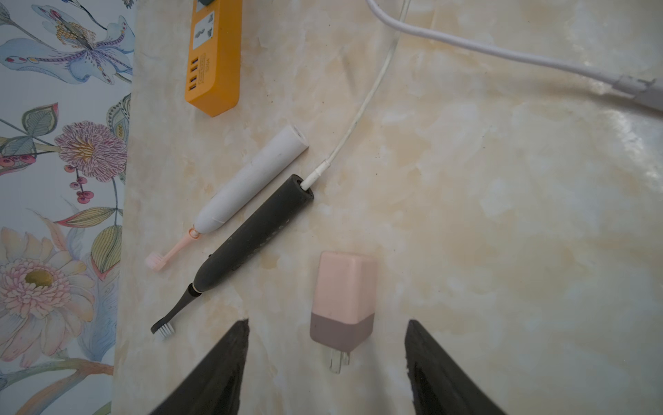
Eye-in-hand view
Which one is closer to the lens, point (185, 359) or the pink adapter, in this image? the pink adapter
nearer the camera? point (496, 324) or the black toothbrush point (496, 324)
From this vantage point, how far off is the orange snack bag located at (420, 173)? no orange snack bag visible
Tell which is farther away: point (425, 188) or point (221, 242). point (221, 242)
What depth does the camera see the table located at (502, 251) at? 12.6 centimeters
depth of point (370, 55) 18.6 centimeters
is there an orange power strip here yes
